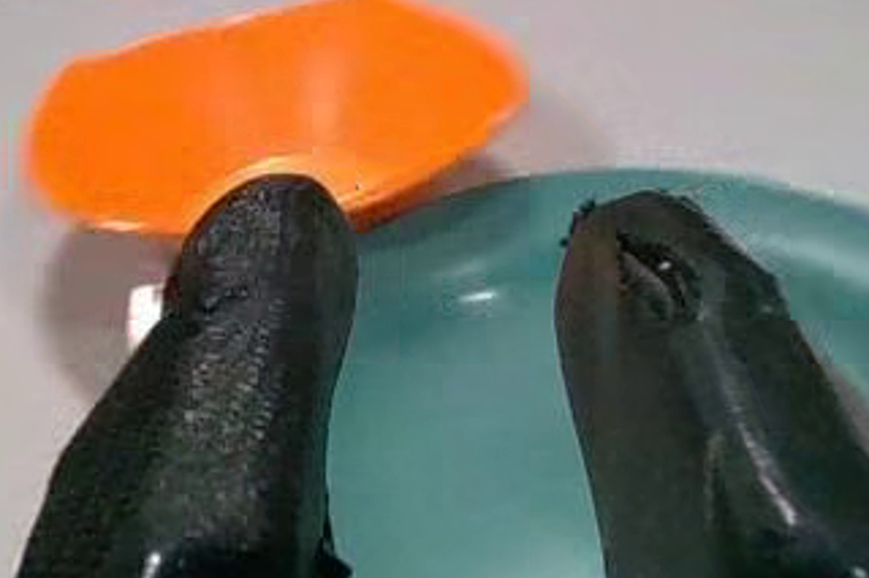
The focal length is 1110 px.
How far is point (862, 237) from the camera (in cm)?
29.5
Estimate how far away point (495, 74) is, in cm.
37.5
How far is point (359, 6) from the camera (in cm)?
44.0
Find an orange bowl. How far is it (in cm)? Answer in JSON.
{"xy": [370, 90], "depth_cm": 42.5}
